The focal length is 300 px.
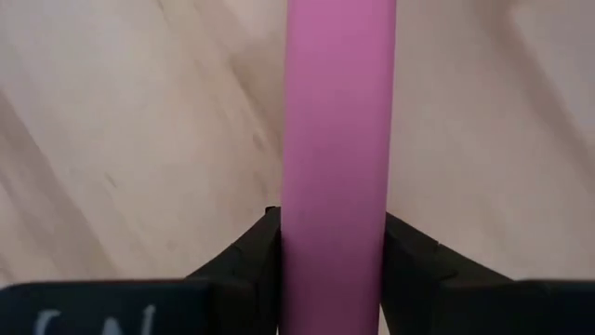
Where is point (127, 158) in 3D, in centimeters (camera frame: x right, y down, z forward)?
(-9.4, -0.6, 16.4)

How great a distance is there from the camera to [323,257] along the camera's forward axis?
8.1 cm

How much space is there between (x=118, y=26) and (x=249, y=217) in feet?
0.417

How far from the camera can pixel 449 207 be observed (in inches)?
6.45

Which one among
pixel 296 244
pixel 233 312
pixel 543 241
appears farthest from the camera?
pixel 543 241

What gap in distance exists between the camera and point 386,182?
0.084 meters

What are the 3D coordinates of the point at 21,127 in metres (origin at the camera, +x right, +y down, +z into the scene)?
(-0.153, -0.024, 0.164)

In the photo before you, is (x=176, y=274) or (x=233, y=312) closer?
(x=233, y=312)

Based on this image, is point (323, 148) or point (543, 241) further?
point (543, 241)

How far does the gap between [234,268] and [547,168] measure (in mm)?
181

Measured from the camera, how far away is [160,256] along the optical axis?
0.164 metres

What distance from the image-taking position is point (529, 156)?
16.3 centimetres

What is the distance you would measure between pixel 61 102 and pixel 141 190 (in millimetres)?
65

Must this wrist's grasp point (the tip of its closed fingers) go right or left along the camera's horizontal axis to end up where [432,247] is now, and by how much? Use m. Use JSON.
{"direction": "right", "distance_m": 0.022}

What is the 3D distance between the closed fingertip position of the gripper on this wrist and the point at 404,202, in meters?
0.072

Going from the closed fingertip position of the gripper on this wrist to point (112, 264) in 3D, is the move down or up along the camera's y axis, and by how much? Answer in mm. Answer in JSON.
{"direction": "down", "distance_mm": 33}

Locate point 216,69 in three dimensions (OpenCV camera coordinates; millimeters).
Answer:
(-46, -55, 164)

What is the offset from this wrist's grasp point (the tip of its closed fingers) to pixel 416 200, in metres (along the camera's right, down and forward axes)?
(0.053, -0.003, 0.054)

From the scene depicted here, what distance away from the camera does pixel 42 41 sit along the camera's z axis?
0.537 feet

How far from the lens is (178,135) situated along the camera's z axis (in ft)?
0.537

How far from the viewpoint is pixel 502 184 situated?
164 millimetres

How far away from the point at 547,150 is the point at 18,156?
29.1cm

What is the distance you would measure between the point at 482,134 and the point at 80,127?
0.221 m

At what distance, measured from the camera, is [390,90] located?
0.086 metres

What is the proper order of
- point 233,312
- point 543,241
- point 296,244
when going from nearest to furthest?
point 233,312, point 296,244, point 543,241

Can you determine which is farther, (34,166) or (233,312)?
(34,166)

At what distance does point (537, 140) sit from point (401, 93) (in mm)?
79
